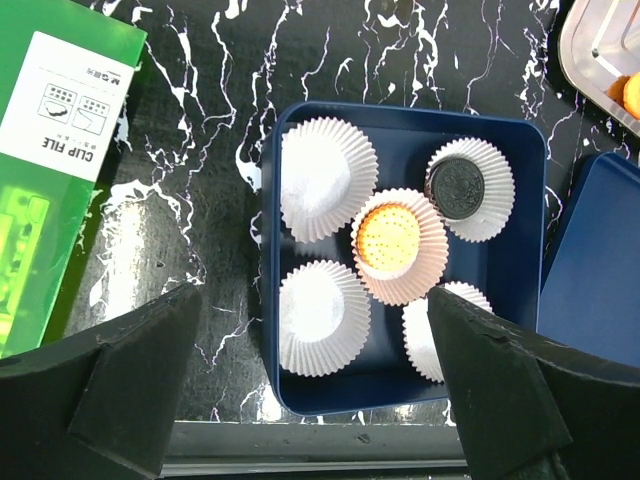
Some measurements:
Robot, how far forward along the tool axis is the blue box seen at column 503, row 265 from your fingertips, in meters? Roughly is fine.

Roughly 0.10m

how much to nudge the hand left or right for the orange cookie seen at column 387, row 240
(Unit: meters) Roughly is fine.

Right: 0.05m

What forward distance along the gripper's pointing direction separates the fingertips from the metal tray seen at column 598, row 50, in meters? Roughly is fine.

Roughly 0.26m

how much further does the gripper need to advance to be level with the blue lid seen at column 590, row 299
(Unit: meters) Roughly is fine.

Roughly 0.11m

